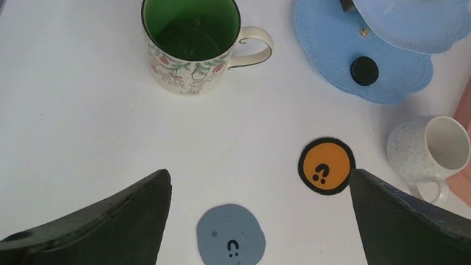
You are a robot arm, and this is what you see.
nearest to tool tip (the blue-grey coaster at (229, 232) vs the cream mug at (420, 163)):
the blue-grey coaster
required lateral move for the orange coaster at (326, 161):
right
fingertip plane to the orange coaster at (326, 161):
17.8 centimetres
